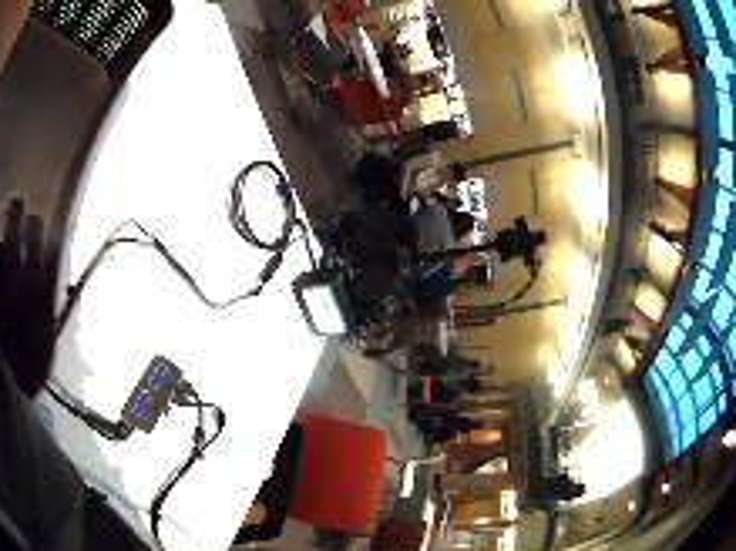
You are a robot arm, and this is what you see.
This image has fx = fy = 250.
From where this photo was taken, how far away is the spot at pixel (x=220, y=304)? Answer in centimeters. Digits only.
29.2

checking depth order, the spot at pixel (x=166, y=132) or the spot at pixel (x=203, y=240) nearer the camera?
spot at pixel (x=166, y=132)

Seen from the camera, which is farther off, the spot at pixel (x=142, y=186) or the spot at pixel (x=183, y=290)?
spot at pixel (x=183, y=290)

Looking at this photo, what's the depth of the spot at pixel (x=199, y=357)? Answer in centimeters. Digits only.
26.9

